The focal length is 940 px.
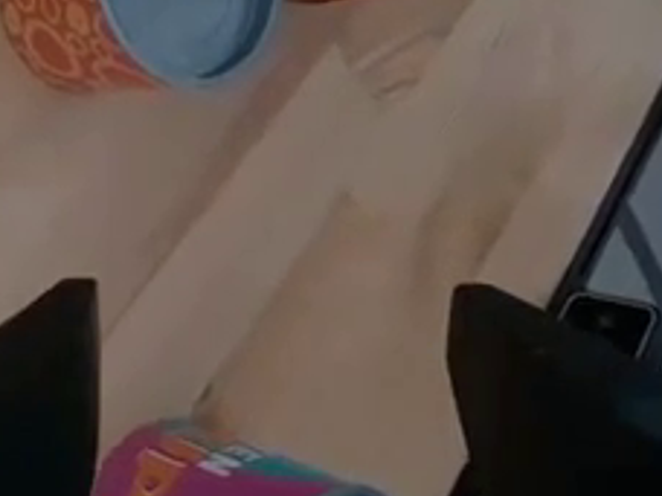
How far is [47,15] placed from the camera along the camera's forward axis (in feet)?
0.83

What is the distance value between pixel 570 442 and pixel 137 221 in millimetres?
246

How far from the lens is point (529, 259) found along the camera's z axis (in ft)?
1.58

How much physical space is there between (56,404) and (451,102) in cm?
36.5

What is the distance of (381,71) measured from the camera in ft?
1.29

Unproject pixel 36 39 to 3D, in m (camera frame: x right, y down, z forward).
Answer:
(-0.086, -0.061, 0.261)

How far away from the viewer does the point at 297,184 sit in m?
0.36

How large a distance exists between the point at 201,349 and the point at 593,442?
10.53 inches

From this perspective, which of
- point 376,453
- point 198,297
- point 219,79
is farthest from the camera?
point 376,453

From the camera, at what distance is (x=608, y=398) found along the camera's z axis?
0.08 m

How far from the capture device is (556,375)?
8.5 centimetres

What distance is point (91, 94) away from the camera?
0.28 meters

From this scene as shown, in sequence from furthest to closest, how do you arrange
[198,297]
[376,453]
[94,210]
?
[376,453] > [198,297] > [94,210]

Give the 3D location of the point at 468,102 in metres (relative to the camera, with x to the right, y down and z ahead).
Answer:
(0.061, -0.067, 0.438)

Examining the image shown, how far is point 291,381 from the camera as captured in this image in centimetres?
37.2

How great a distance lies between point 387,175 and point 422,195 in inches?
0.96

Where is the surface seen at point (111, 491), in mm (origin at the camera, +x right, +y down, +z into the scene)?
(-71, 79, 304)

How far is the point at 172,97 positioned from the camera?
31.8 cm

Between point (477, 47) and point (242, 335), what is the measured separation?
18.3cm

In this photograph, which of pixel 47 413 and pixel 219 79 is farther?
pixel 219 79

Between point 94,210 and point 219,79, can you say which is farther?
point 94,210

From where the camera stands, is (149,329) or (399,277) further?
(399,277)
